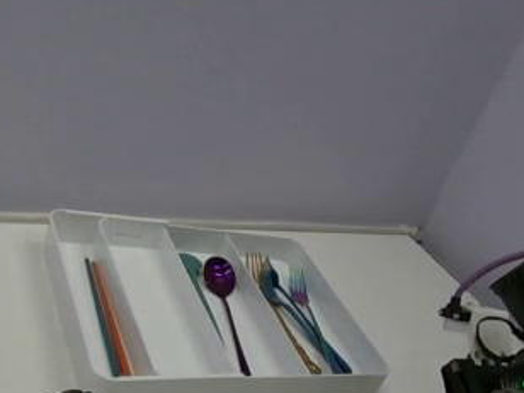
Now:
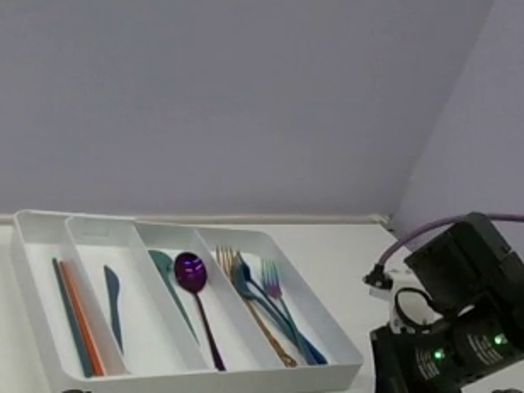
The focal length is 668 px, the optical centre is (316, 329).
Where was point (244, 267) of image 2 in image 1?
[272, 274]
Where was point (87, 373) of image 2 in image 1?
[115, 372]
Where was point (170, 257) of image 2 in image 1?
[200, 261]
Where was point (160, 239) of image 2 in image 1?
[191, 242]
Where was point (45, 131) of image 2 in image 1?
[83, 133]
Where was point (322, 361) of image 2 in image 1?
[347, 370]
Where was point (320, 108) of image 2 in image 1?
[354, 118]
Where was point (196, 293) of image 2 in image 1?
[224, 297]
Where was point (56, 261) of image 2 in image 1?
[89, 260]
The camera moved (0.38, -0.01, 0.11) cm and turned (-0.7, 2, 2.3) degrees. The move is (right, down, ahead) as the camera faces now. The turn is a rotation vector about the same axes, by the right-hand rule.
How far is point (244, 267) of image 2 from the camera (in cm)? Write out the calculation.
Same point in image 1: (272, 274)
Lens distortion: small
Without the rotation = (272, 274) rotated by (0.7, -2, -2.3) degrees = (246, 268)
Disparity in x = 246 - 244 = 2 px, too small to triangulate
Depth ≈ 82.2 cm
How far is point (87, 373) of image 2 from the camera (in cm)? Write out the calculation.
Same point in image 1: (115, 372)
Lens distortion: small
Without the rotation = (115, 372) rotated by (0.7, -2, -2.3) degrees = (91, 373)
Disparity in x = 91 - 87 = 4 px, too small to triangulate
Depth ≈ 59.6 cm
